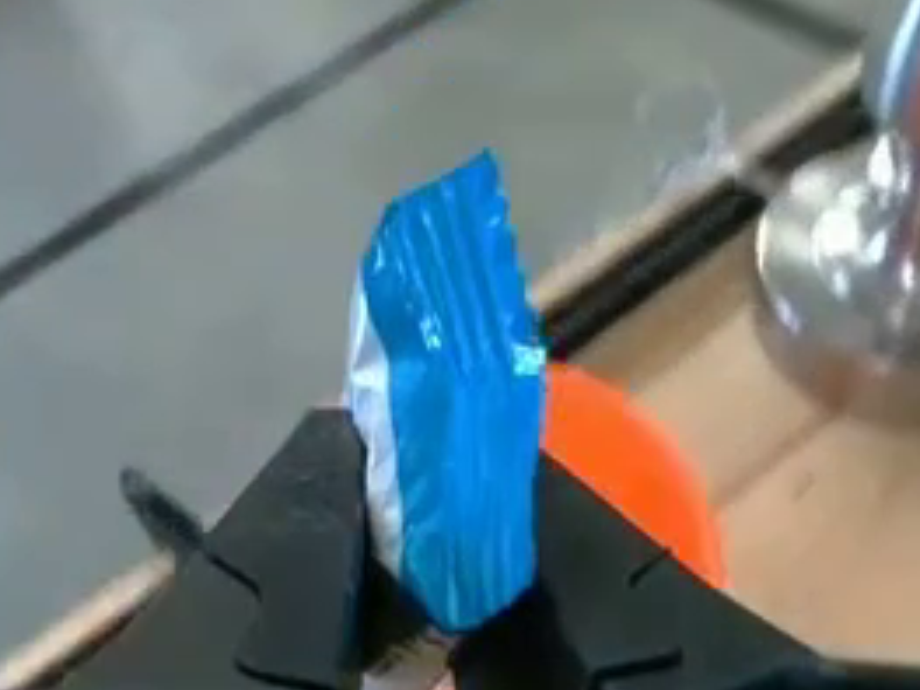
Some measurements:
I'm about to grab the blue wrapper. How wide is it?
Roughly 1.4 centimeters.
Tell me the distance between the camera and the blue wrapper.
Roughly 8.0 centimeters.
The blue wrapper — real length?
Roughly 3.2 centimeters.
